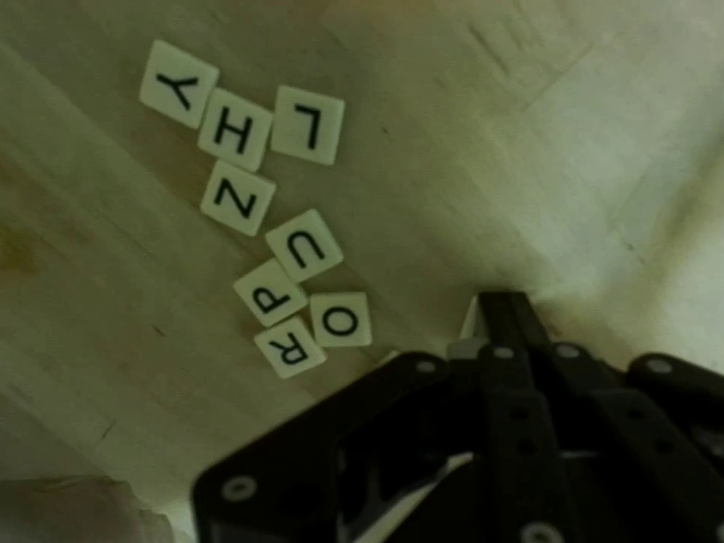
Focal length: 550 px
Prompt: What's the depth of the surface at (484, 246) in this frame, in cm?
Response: 16.6 centimetres

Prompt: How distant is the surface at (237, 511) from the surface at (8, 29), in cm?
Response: 15.9 centimetres

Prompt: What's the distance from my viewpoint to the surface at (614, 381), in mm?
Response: 111 millimetres

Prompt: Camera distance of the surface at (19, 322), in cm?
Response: 20.9 centimetres

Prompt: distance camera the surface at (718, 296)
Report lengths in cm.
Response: 15.9 centimetres

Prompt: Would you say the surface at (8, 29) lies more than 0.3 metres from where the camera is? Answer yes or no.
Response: no

